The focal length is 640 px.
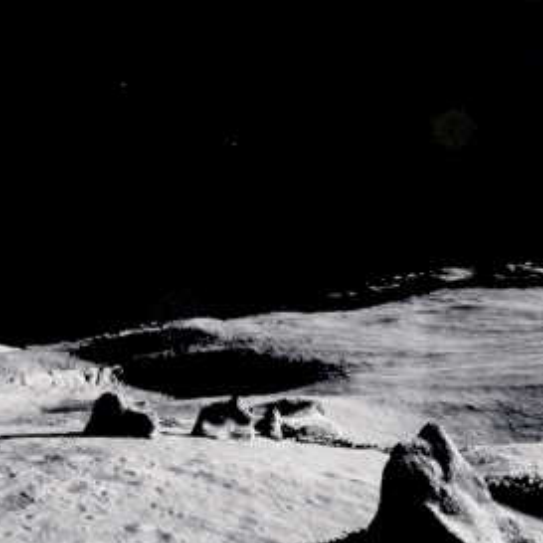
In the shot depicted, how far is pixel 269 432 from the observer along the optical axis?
5725cm

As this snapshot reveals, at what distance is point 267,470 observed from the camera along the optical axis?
2224 cm

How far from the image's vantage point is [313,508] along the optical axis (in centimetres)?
1694

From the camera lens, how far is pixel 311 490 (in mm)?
19157

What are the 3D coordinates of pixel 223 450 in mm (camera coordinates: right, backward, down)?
(-1710, -27114, 7271)

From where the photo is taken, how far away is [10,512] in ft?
51.1

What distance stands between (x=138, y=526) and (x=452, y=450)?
7.10 meters

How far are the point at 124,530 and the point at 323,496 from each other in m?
6.29

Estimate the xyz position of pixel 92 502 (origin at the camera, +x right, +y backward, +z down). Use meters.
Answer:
(-4.19, -16.63, 5.57)

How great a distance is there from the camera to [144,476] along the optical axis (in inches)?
788

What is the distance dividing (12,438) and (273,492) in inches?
596

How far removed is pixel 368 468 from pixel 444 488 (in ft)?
36.5

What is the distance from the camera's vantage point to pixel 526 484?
787 inches

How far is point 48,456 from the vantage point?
23.4m

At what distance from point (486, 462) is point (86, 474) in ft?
52.3

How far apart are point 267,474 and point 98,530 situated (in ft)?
26.7

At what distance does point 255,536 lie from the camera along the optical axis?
14.2 m

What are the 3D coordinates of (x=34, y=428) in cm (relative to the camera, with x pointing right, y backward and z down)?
(-1257, -3730, 850)
